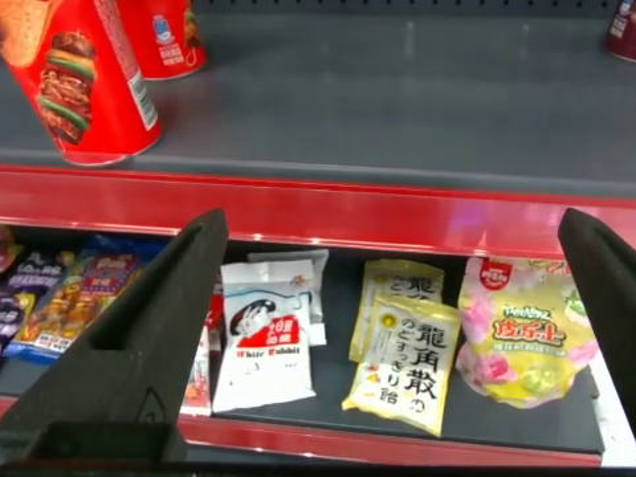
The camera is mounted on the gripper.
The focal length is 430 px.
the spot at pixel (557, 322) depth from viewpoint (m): 0.491
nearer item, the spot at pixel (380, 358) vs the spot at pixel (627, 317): spot at pixel (627, 317)
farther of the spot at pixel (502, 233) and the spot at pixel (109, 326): spot at pixel (502, 233)
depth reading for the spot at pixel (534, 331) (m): 0.510
